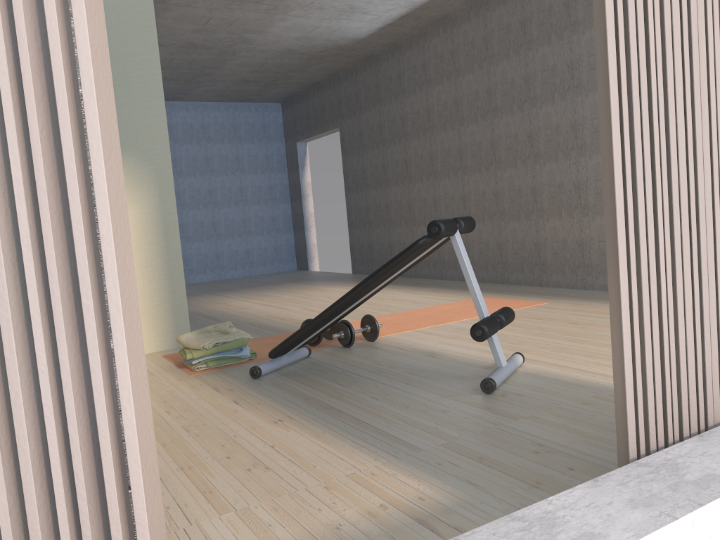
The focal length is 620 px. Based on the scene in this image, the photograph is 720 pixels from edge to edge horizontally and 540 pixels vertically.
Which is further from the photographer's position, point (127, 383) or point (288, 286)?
point (288, 286)

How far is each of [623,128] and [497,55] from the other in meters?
5.05

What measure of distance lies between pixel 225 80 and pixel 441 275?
13.1ft

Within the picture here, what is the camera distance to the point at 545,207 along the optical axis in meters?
5.62

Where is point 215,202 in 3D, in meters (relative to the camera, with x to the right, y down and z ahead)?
(-2.26, -1.06, 9.76)

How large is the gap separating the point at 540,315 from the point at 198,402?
2.49 m

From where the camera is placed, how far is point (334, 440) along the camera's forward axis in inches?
88.3

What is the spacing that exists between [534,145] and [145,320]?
12.0 ft

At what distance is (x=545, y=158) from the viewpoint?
18.2 feet

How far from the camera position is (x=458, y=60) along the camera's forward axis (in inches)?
252

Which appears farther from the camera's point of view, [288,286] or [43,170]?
[288,286]

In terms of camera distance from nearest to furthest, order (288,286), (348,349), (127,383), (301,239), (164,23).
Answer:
(127,383) < (348,349) < (164,23) < (288,286) < (301,239)

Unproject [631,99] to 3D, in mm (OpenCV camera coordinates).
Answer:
(542, -341, 1246)

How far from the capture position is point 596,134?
5058 millimetres

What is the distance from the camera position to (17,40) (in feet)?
2.31

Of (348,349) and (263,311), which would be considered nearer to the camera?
(348,349)

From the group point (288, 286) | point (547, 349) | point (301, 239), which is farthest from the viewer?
point (301, 239)

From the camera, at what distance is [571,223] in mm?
5378

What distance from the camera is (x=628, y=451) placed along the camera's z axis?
127cm

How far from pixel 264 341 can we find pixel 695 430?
3212 mm

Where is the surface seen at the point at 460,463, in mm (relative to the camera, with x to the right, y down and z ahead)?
(315, 603, 1947)

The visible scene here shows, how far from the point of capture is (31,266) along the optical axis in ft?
2.34

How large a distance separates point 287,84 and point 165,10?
3441mm
